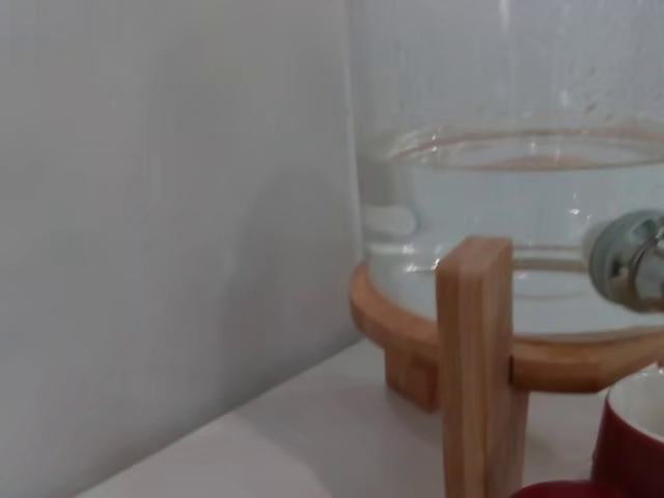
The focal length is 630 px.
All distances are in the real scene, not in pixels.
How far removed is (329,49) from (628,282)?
0.786 ft

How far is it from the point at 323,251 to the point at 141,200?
5.34 inches

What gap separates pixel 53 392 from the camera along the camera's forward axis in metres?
0.299

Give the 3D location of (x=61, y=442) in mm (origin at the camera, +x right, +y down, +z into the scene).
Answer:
(-127, 92, 307)

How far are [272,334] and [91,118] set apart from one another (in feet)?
0.563

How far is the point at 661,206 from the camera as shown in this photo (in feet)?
0.647

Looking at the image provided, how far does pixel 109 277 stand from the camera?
12.03 inches

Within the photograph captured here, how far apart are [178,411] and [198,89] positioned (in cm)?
17.5

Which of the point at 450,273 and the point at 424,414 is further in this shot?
the point at 424,414

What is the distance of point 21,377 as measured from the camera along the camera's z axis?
0.938 ft

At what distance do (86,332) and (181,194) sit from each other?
8.1 centimetres

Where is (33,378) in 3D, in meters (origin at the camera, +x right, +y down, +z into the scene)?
(-0.132, 0.058, 0.290)

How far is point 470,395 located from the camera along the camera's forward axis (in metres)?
0.187

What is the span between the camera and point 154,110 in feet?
0.994

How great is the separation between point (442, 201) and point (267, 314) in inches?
7.55

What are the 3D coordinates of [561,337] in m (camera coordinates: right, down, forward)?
(0.078, 0.028, 0.210)

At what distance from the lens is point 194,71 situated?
0.313 metres

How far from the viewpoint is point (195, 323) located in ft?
1.144

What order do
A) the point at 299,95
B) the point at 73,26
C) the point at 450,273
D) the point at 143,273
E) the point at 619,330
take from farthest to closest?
the point at 299,95, the point at 143,273, the point at 73,26, the point at 619,330, the point at 450,273

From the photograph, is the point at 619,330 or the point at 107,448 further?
the point at 107,448

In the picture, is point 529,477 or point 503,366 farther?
point 529,477

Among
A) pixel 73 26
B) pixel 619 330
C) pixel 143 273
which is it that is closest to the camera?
pixel 619 330

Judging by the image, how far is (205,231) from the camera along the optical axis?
0.340 metres
